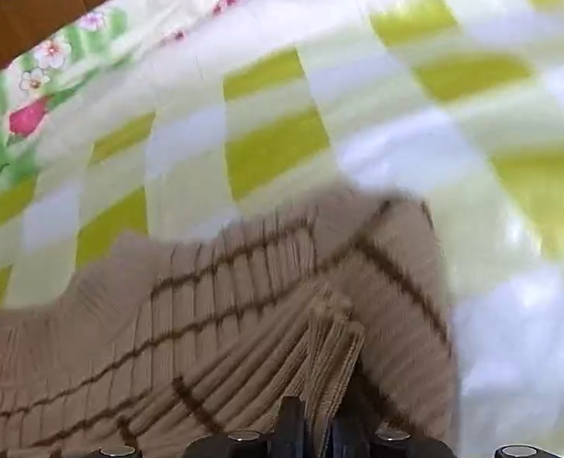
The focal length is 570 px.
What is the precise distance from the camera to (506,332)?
6.35 inches

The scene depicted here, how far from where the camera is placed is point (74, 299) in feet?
0.937

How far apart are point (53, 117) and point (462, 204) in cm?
38.7

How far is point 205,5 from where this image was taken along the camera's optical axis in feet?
2.256

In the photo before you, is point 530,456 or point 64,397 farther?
point 64,397

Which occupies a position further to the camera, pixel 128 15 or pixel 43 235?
pixel 128 15

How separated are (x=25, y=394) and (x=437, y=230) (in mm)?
192

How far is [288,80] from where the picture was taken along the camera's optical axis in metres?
0.357

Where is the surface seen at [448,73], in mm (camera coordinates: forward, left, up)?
(290, -86, 83)

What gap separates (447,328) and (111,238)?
21.6cm

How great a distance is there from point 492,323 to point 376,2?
304mm

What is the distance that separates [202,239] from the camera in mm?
266

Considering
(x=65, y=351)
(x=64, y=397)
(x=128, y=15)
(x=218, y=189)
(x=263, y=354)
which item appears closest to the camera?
(x=263, y=354)

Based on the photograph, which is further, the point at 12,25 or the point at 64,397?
the point at 12,25

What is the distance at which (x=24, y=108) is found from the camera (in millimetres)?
681

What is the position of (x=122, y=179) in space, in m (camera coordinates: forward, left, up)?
(0.355, 0.100, 0.032)

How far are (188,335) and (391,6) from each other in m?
0.285

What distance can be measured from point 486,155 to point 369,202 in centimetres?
5.3

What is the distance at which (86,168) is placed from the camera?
393 millimetres

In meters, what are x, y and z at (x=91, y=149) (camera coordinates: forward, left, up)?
(0.413, 0.142, 0.060)

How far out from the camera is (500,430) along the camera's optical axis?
0.140 meters

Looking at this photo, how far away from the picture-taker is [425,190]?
223 millimetres

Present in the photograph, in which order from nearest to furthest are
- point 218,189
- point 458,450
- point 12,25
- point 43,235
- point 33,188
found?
point 458,450 < point 218,189 < point 43,235 < point 33,188 < point 12,25
